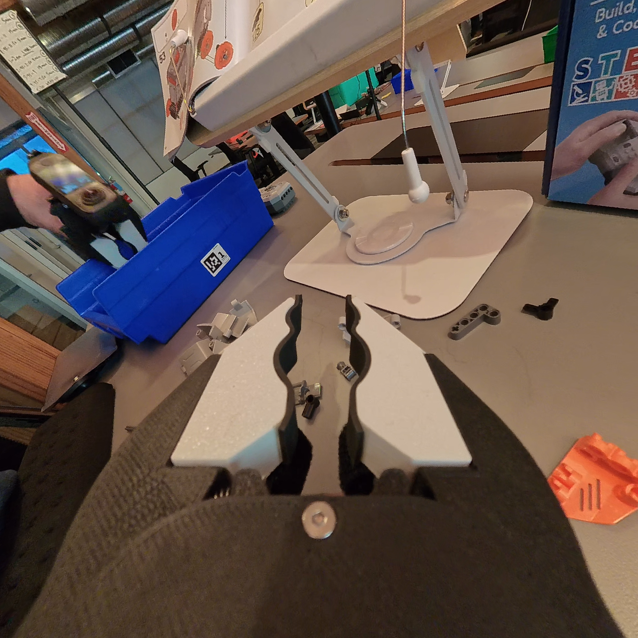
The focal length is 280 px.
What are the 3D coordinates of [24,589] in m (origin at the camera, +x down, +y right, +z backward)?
(0.177, -0.192, -0.184)

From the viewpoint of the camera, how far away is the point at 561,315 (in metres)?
0.168

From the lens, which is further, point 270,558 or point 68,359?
point 68,359

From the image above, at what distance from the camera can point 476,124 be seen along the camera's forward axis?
39.4cm

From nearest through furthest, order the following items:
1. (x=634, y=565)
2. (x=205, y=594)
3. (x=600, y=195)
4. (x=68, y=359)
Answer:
1. (x=205, y=594)
2. (x=634, y=565)
3. (x=600, y=195)
4. (x=68, y=359)

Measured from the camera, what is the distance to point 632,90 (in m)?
0.158

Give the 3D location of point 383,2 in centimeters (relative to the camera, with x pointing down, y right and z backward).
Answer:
(-14.1, 2.9, -12.9)

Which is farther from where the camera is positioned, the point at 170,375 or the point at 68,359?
the point at 68,359

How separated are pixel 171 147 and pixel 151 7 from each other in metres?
6.473

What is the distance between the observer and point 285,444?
0.071 m

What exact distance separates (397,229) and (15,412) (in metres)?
0.588

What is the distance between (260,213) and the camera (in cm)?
46.0

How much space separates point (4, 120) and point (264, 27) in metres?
5.992

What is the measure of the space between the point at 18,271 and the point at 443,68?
448.0cm

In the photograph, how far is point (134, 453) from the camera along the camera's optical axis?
6.4 cm

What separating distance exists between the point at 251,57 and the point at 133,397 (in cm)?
33.5

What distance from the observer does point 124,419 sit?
0.994 feet

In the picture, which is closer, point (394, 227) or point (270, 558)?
point (270, 558)

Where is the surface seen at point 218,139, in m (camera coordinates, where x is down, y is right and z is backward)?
(-0.159, -0.088, -0.255)

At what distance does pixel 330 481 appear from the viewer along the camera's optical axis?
0.541 feet

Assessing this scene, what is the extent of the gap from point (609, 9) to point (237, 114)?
229mm

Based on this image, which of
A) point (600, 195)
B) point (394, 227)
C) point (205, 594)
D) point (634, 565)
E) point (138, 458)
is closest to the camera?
point (205, 594)

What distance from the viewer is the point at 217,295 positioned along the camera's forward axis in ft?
1.325
